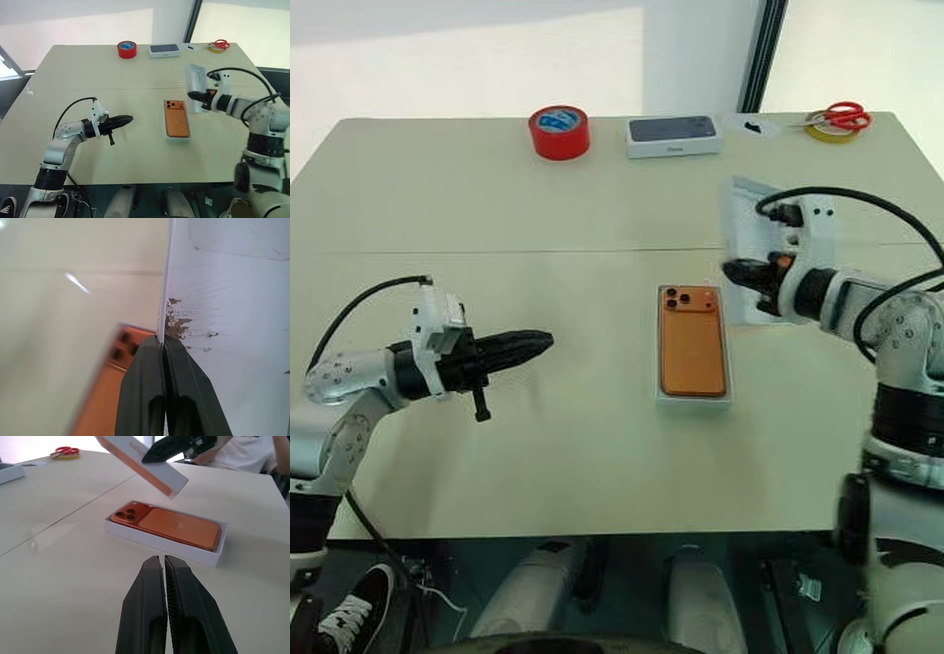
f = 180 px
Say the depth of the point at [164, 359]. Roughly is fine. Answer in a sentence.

The camera is 76 mm from the point at [164, 359].

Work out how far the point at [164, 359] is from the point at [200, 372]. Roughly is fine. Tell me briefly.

Around 16 mm, point to point.

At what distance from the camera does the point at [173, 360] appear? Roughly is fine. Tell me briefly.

Depth: 69 mm.

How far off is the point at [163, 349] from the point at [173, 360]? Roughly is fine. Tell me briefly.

About 12 mm.

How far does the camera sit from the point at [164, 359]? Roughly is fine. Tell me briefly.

Depth: 76 mm.

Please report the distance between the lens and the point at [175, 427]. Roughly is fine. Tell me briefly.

63 mm from the camera.

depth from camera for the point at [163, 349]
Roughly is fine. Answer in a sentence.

I'd say 81 mm.

